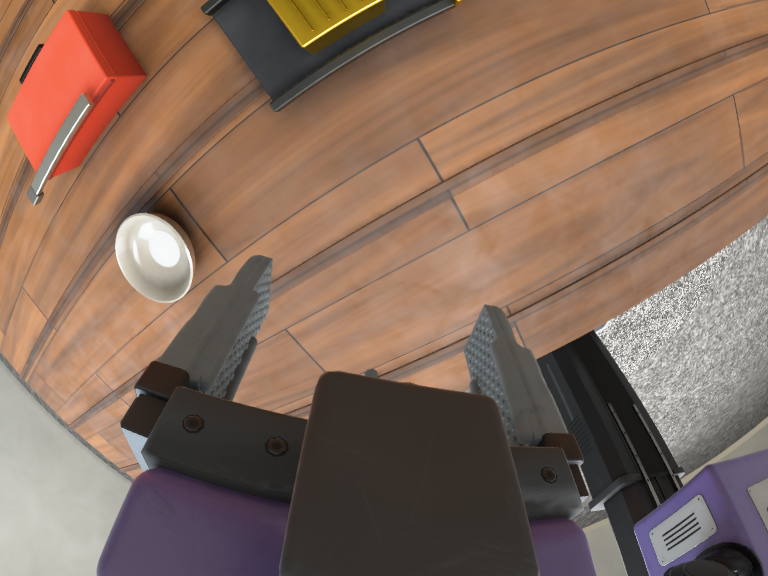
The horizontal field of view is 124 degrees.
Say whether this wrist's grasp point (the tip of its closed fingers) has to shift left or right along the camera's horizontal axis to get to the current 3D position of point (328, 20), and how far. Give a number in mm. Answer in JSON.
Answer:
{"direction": "left", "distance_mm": 29}

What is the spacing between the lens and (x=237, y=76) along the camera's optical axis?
0.746 feet

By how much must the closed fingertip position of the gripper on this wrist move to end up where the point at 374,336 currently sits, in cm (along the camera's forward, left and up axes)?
(19.4, 0.5, -4.0)

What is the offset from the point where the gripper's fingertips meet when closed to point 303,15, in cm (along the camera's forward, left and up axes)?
(0.6, 4.4, 17.2)

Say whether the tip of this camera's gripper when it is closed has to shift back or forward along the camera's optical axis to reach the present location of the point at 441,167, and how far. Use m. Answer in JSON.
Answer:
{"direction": "forward", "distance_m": 0.109}

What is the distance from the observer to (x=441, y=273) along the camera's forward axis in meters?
0.32

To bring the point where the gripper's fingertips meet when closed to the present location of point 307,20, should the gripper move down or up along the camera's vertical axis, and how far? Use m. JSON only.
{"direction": "up", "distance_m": 0.169}

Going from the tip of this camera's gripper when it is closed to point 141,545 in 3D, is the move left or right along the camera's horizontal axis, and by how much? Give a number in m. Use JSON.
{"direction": "left", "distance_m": 0.034}

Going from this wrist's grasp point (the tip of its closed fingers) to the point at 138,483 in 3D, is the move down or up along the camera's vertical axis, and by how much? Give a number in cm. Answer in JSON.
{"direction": "down", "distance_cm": 2.6}

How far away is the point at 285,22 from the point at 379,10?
0.06m

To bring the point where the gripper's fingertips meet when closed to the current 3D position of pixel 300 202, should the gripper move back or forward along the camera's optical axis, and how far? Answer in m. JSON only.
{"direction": "forward", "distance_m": 0.125}

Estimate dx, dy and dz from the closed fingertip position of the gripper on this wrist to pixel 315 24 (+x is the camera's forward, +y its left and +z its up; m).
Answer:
(0.011, 0.037, 0.167)

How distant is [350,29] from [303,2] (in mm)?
41

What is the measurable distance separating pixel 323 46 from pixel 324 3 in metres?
0.04

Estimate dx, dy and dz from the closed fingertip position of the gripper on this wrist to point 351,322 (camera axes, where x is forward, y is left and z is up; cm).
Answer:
(18.6, 2.8, -2.5)

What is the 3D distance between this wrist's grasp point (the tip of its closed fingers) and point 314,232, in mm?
159

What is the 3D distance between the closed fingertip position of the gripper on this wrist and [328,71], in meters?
0.17

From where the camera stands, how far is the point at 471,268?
0.31m

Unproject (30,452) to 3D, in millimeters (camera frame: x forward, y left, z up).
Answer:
(1543, 2760, -1284)

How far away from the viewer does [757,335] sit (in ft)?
4.54
